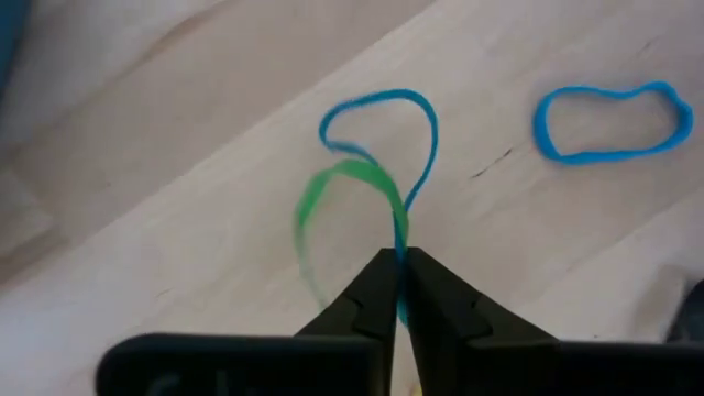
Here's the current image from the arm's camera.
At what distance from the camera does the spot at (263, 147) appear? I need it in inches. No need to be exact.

6 in

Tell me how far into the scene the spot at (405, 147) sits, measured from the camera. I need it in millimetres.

160 mm

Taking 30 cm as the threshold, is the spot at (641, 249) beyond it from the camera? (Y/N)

N

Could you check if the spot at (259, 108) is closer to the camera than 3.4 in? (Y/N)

N

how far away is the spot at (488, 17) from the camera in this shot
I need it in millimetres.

156 mm

